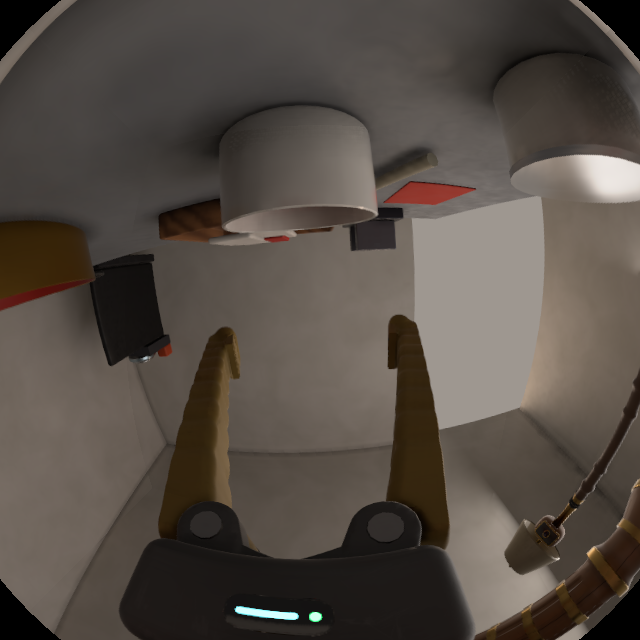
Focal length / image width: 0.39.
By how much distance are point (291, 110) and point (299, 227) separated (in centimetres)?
14.3

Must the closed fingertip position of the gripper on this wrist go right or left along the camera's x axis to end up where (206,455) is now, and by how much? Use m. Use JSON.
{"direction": "left", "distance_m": 0.035}

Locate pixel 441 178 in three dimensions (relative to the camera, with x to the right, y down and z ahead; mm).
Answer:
(170, -198, 279)

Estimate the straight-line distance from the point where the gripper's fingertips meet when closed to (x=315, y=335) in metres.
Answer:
1.341

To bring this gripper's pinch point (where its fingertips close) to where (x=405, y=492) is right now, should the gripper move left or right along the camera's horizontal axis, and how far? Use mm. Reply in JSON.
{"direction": "right", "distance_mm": 32}

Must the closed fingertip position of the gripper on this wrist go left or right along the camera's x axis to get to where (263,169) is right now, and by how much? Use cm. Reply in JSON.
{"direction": "left", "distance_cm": 2.7}

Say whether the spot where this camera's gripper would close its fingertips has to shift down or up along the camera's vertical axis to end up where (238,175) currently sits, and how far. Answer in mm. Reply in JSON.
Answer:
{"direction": "up", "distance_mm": 114}

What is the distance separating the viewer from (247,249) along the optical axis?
143.1 cm

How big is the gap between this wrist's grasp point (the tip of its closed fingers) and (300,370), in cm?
144.3

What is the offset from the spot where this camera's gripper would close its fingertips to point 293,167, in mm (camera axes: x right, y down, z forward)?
(-9, -111, -104)

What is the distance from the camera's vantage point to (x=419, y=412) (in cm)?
9.3

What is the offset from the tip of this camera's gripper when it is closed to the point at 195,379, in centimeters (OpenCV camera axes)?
(-6.9, 1.7, -9.7)

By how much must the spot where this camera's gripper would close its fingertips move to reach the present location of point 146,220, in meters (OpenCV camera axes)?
(-0.301, -0.197, 0.109)

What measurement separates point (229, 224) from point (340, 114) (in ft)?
0.420

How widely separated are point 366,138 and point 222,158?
0.357ft

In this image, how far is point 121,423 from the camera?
4.402ft

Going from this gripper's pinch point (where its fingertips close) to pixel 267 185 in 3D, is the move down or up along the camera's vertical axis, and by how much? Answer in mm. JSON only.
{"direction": "up", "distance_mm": 101}

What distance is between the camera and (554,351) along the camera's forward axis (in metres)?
1.426

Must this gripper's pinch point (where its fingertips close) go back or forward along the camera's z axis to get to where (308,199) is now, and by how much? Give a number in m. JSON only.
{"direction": "back", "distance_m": 0.098}

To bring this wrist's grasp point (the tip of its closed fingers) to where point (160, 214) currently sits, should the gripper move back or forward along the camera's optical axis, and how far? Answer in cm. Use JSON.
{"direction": "forward", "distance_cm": 8.9}
